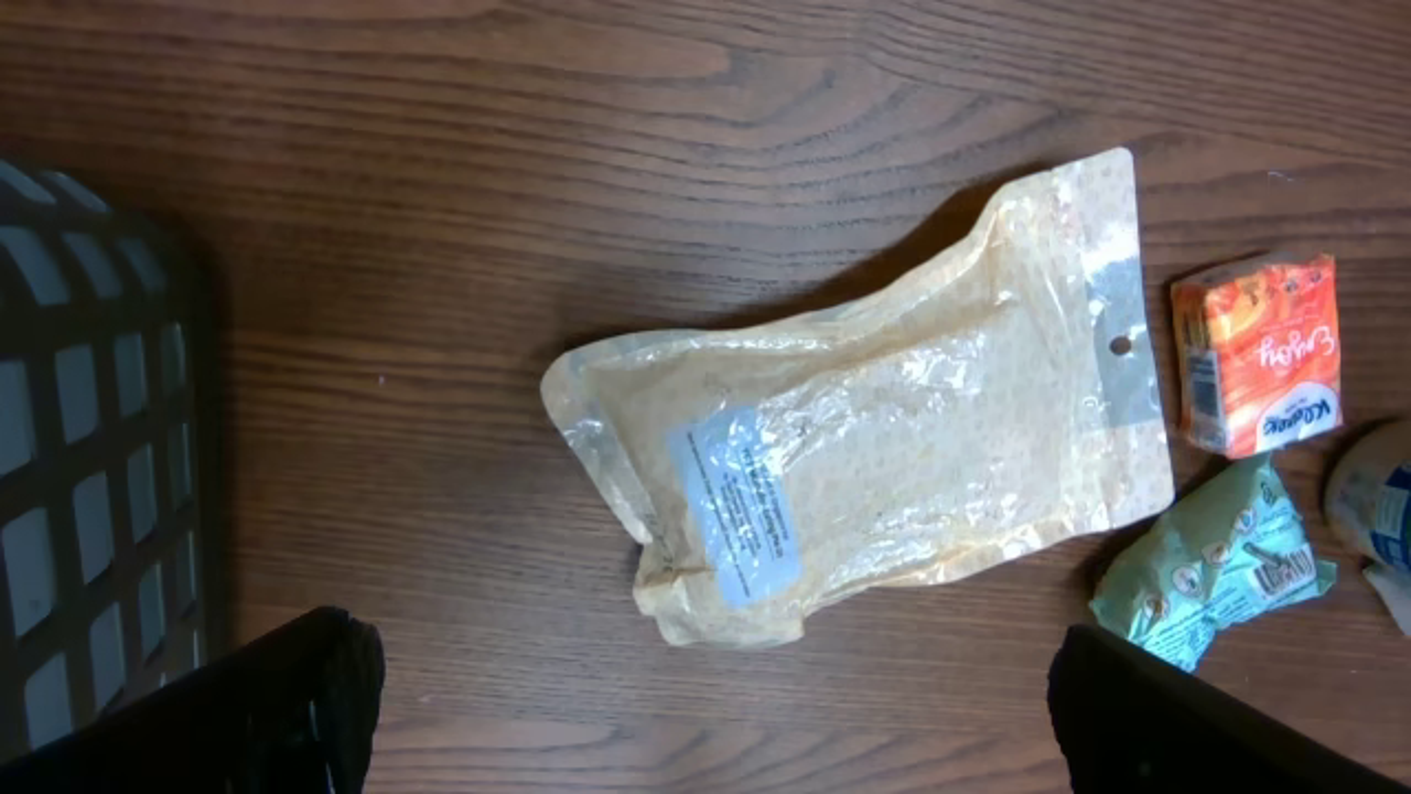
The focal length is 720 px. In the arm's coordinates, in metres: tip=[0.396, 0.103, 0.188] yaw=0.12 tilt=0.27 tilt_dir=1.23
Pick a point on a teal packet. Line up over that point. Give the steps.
Teal packet: pixel (1222, 565)
Going straight down, the gripper lands at: (649, 396)
Gap right in the image ~ 0.233 m
Gap up in the image ~ -0.072 m
Image right, in the arm's axes = (cos(yaw), sin(yaw)) = (cos(0.12), sin(0.12)) = (0.993, 0.120)
Image up, in the arm's axes = (-sin(yaw), cos(yaw)) = (-0.120, 0.993)
Move = gap right * image right + gap up * image up = 0.233 * (0.993, 0.120) + (-0.072) * (-0.120, 0.993) = (0.240, -0.044) m
Goal = tip + move = (0.396, 0.103) + (0.240, -0.044) = (0.636, 0.059) m
Length of the move = sqrt(0.240**2 + (-0.044)**2) = 0.244 m
Lined up to begin with (within 0.02 m)? 0.244 >= 0.02, so no
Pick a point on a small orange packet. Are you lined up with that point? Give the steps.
Small orange packet: pixel (1257, 305)
Going straight down, the gripper lands at: (649, 396)
Gap right in the image ~ 0.237 m
Gap up in the image ~ 0.033 m
Image right, in the arm's axes = (cos(yaw), sin(yaw)) = (cos(0.12), sin(0.12)) = (0.993, 0.120)
Image up, in the arm's axes = (-sin(yaw), cos(yaw)) = (-0.120, 0.993)
Move = gap right * image right + gap up * image up = 0.237 * (0.993, 0.120) + 0.033 * (-0.120, 0.993) = (0.231, 0.061) m
Goal = tip + move = (0.396, 0.103) + (0.231, 0.061) = (0.627, 0.164) m
Length of the move = sqrt(0.231**2 + 0.061**2) = 0.239 m
Lined up (within 0.02 m)? 0.239 >= 0.02, so no
